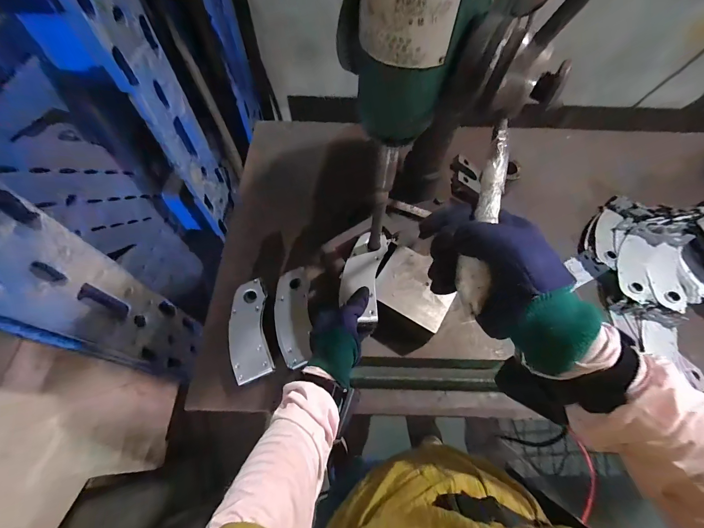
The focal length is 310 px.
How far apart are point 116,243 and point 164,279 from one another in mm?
217

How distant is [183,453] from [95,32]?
3.989 ft

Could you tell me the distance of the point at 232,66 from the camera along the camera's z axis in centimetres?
95.0

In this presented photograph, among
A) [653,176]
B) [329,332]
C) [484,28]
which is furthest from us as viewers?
[653,176]

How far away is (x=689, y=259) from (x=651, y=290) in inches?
5.60

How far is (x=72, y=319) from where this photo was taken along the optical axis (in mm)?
494

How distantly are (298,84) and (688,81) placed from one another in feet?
4.954

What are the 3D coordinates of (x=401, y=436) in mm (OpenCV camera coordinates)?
(188, 654, 1164)

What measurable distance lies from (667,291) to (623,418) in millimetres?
593

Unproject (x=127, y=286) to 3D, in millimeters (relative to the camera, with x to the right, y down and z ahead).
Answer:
(-437, 44, 598)

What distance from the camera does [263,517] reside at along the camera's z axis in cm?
28.0

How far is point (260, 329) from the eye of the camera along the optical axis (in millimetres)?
558

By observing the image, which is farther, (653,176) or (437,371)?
(653,176)

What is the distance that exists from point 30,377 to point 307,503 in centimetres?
66.7

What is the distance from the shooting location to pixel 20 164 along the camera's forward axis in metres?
0.509

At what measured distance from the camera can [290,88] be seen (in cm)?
135.2

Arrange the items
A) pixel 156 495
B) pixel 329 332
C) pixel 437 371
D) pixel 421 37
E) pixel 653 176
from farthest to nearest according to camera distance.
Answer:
pixel 156 495
pixel 653 176
pixel 437 371
pixel 329 332
pixel 421 37

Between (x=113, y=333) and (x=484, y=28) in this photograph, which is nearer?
(x=484, y=28)

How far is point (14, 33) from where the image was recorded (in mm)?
481

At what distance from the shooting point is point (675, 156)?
2.646ft

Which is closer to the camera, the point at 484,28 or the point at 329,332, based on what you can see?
the point at 484,28

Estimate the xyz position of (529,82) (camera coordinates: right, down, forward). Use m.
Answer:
(0.143, -0.146, 0.248)

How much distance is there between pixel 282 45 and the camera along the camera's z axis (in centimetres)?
124.7
